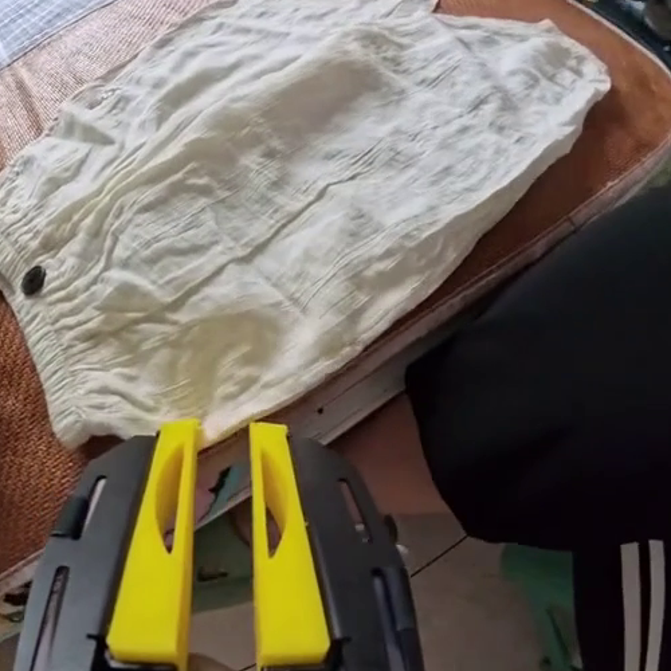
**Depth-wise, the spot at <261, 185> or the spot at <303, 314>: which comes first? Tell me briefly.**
The spot at <303, 314> is the nearer one.

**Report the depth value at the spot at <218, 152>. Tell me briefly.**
It's 55.3 cm away.

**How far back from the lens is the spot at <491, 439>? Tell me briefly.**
The spot at <491, 439> sits about 43.2 cm away.

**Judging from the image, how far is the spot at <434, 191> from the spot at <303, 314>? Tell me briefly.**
It's about 27.0 cm.

